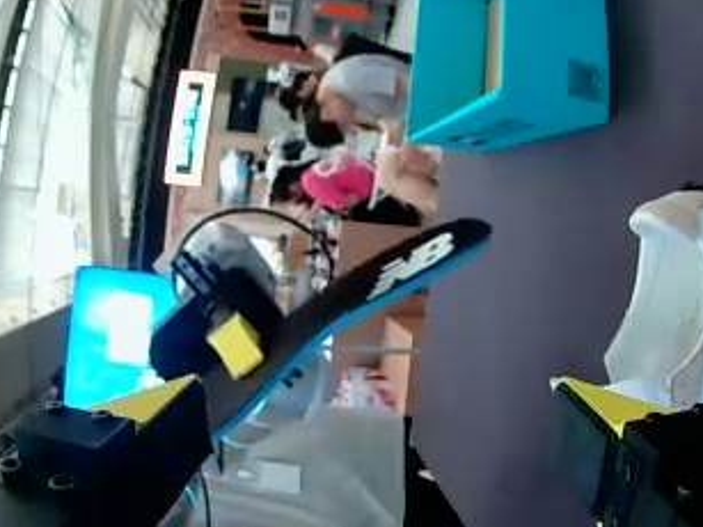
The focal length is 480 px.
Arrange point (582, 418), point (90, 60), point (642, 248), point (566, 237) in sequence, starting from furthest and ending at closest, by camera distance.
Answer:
point (90, 60) > point (566, 237) > point (642, 248) > point (582, 418)

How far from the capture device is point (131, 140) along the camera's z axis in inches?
258.63

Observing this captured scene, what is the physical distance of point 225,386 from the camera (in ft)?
0.900

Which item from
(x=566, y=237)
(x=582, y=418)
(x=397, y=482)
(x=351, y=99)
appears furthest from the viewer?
(x=351, y=99)

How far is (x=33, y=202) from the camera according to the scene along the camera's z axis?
5359 millimetres

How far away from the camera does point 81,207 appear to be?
6095 mm

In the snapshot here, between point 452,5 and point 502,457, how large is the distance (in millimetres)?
762

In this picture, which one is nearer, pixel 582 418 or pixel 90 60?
pixel 582 418

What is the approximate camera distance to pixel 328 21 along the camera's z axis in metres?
4.840

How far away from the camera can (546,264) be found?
0.588 meters

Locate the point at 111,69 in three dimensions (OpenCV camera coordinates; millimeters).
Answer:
(-3314, -2520, 5587)

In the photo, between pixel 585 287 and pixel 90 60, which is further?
pixel 90 60

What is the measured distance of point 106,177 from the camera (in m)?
6.025

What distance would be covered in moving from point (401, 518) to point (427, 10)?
1.101 m

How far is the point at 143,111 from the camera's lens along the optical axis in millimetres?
6522

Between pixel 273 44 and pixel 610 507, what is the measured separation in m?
7.297

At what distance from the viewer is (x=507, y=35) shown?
42.4 cm

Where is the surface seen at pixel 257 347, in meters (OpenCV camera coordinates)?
(-0.056, 0.050, 0.282)

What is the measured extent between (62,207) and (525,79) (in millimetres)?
6841

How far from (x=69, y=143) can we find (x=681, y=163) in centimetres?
696.0

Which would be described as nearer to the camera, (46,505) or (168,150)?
(46,505)

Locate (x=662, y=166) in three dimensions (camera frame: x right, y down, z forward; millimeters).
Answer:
(291, -85, 378)

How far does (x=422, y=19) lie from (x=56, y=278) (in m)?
6.657
